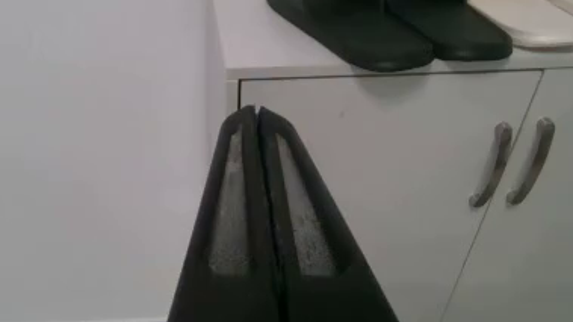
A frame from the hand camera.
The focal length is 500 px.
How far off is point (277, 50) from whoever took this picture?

From the viewpoint of this photo, point (277, 50) is 38.3 centimeters away.

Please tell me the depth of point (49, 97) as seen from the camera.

The range from the camera to point (49, 97) is 63.6 centimeters.

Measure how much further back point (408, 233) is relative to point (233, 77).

The difference in camera distance, point (408, 233) minus point (233, 77), is 15.1 centimeters.

